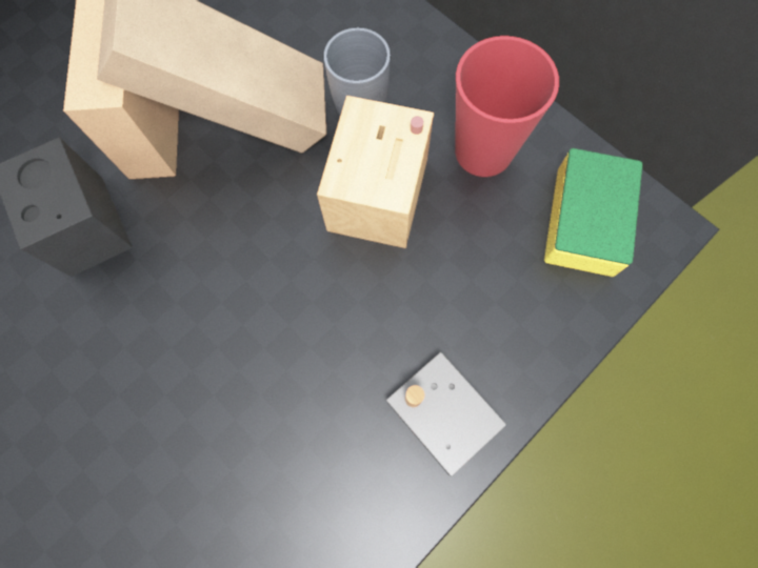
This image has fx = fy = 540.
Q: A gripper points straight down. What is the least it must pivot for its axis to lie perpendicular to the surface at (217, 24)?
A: 42°
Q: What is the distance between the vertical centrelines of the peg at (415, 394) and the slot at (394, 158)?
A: 19.2 cm
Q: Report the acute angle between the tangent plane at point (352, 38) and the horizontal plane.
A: 90°
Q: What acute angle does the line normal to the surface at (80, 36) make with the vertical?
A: 0°
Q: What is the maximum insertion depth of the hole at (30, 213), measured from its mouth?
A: 0.4 cm
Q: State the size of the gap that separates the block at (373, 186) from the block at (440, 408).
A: 10.6 cm
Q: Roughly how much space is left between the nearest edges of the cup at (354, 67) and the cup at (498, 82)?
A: 6.4 cm
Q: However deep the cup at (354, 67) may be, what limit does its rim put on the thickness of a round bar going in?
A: 5.3 cm
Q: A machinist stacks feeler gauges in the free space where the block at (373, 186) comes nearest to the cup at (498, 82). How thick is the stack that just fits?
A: 2.0 cm
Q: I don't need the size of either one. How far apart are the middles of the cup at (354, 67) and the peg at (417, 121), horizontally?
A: 8.7 cm
